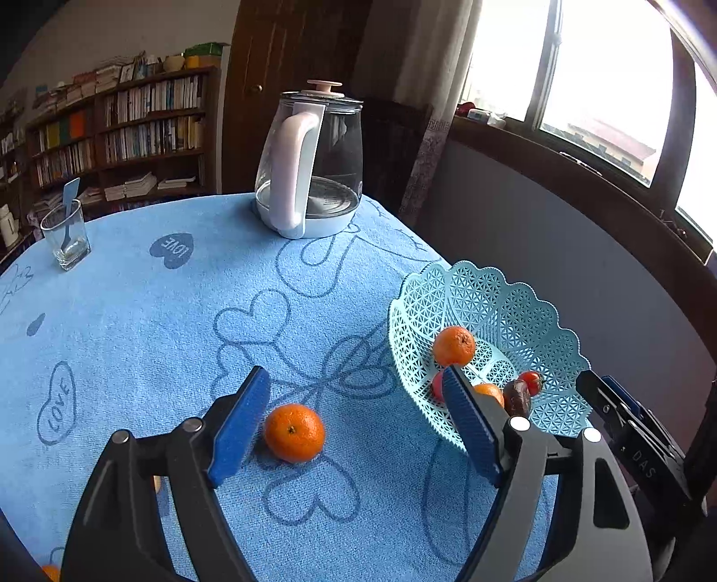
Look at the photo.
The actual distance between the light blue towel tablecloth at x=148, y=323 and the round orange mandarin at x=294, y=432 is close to 6.9in.
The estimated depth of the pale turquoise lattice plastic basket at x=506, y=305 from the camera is 10.9in.
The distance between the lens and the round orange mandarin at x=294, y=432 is 5.7in.
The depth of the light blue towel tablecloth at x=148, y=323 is 8.0in.
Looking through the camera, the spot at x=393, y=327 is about 8.0in away.
